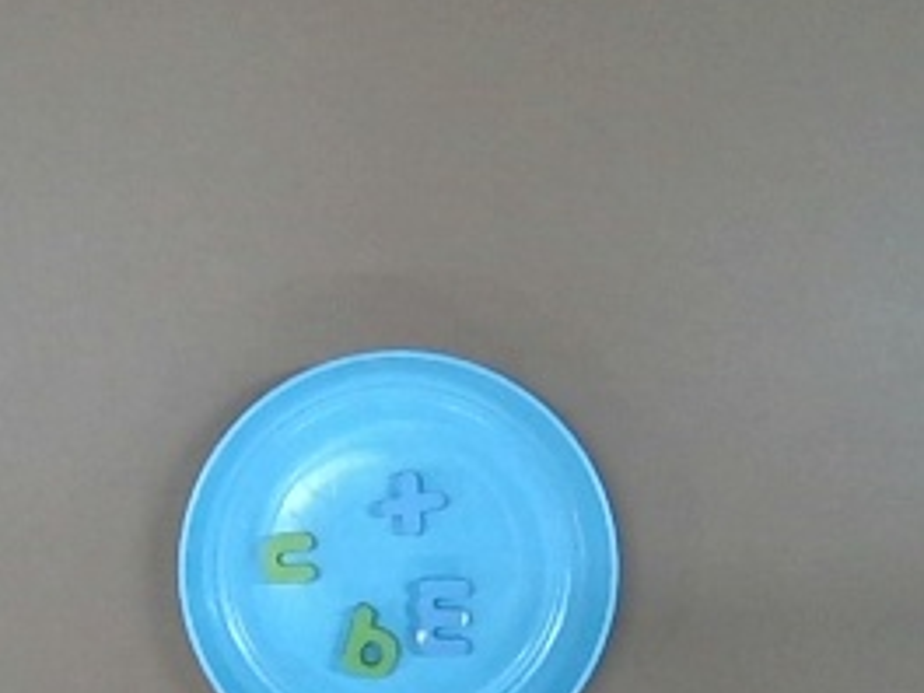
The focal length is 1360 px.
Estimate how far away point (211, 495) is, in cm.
62.7
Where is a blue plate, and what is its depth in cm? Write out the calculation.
Position in the image: (551, 663)
Opposite edges: (180, 570), (617, 570)
Size in pixels = 617 - 180 = 437 px
Real size ~ 19.9 cm
Depth = focal length * real size / size in pixels = 1360 * 19.9 / 437 = 61.9 cm
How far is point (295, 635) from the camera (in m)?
0.641
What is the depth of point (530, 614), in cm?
63.7
